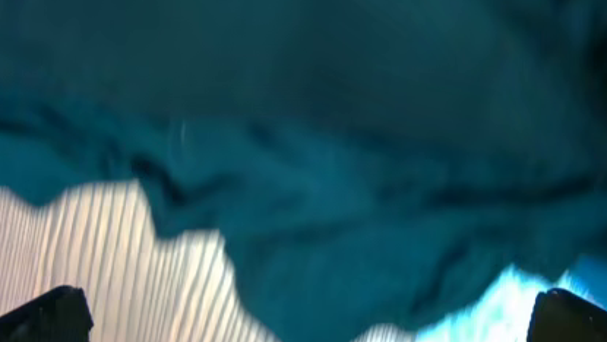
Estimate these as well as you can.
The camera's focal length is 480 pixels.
Q: Camera distance of the spot at 237,95? In inches, please. Round it. Use a full sentence.
A: The depth of the spot at 237,95 is 12 in.
Q: Range to the spot at 258,174? In inches, please. Round it. Use a full sentence.
A: From where the picture was taken, the spot at 258,174 is about 13 in away.
Q: I'm wondering how far the spot at 489,205 is from the spot at 500,329. In inches, please. Round it. Use a full sentence.
A: The real-world distance between the spot at 500,329 and the spot at 489,205 is approximately 3 in.
